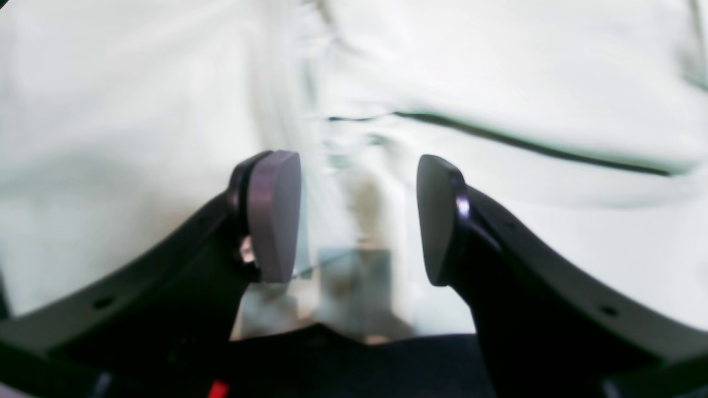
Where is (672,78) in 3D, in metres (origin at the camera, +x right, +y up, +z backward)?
(0.152, 0.058, -0.142)

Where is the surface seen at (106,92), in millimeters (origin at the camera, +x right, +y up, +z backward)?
(-127, 55, -153)

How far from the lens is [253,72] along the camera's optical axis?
0.152 m

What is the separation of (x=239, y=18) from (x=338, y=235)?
4.74 inches

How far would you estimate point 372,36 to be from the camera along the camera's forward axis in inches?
5.78

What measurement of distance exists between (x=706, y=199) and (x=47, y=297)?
0.349 m

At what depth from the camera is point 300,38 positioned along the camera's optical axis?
0.485 feet

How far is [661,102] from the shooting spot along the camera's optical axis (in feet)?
0.464

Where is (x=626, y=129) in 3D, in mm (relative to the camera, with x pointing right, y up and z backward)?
(129, 33, -142)

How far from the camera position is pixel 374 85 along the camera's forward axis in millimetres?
146

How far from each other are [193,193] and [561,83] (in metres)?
0.193

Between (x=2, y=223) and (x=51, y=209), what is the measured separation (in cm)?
2.7

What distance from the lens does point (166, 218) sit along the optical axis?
0.160 metres

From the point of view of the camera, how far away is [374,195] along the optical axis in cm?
15.0

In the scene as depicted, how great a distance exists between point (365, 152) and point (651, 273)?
15.6cm

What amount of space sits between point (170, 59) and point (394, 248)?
0.148 metres

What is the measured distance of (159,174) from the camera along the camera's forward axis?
158 mm

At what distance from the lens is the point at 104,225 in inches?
6.37
